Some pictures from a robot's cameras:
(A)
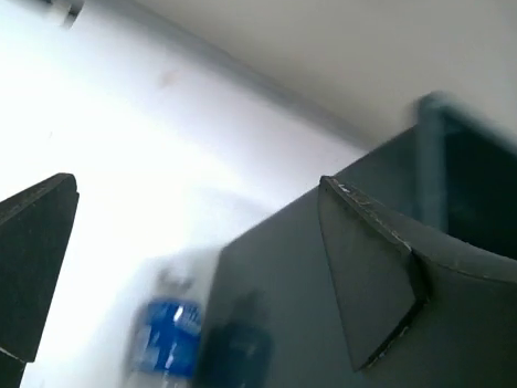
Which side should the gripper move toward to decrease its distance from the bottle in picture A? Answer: left
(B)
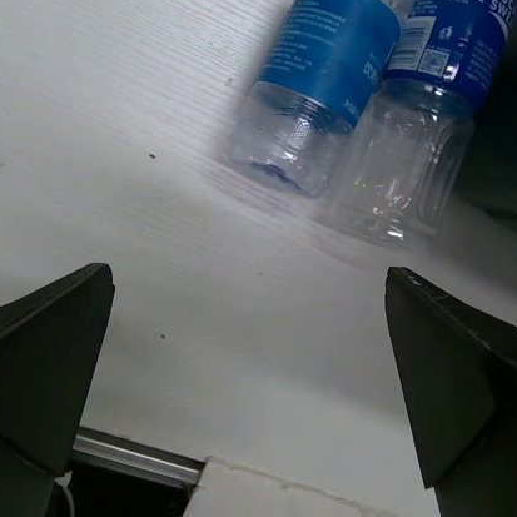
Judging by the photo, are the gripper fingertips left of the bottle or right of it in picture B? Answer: left
